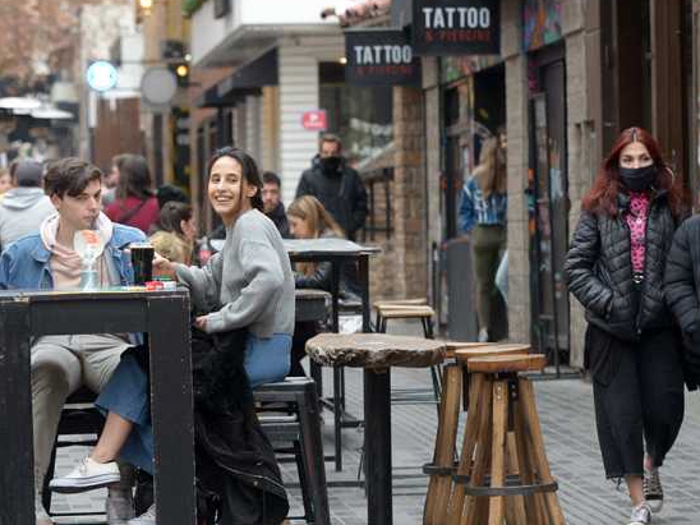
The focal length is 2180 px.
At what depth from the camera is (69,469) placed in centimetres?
1231

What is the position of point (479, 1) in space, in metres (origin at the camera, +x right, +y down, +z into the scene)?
(1.16, -2.33, 19.43)

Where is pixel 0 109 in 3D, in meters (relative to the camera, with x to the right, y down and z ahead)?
(-4.23, -1.86, 26.35)

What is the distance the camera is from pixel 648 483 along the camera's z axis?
10033 mm

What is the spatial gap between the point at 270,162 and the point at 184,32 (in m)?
12.6

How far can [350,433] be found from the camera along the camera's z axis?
46.1 ft

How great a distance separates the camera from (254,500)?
26.2 ft

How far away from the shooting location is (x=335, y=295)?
11.6m

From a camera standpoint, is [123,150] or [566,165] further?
[123,150]

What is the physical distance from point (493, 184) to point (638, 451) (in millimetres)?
10619

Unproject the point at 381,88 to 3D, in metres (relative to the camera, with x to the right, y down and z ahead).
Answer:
(0.43, -2.38, 29.77)

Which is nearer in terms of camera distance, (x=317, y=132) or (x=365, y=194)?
(x=365, y=194)

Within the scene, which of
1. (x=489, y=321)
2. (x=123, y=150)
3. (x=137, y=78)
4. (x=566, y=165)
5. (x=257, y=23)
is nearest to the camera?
(x=566, y=165)

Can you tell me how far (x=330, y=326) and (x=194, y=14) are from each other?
2878 centimetres

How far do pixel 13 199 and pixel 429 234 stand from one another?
10594 millimetres

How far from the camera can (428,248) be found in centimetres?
2535

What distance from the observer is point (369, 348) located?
327 inches

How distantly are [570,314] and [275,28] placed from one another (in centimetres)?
1542

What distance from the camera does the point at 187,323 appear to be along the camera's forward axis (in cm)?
725

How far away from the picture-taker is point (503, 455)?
8.80 m

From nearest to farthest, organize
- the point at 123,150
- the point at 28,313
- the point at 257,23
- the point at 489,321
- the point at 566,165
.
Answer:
the point at 28,313, the point at 566,165, the point at 489,321, the point at 257,23, the point at 123,150

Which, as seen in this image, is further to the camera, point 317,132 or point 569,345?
point 317,132

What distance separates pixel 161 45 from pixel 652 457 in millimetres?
45150
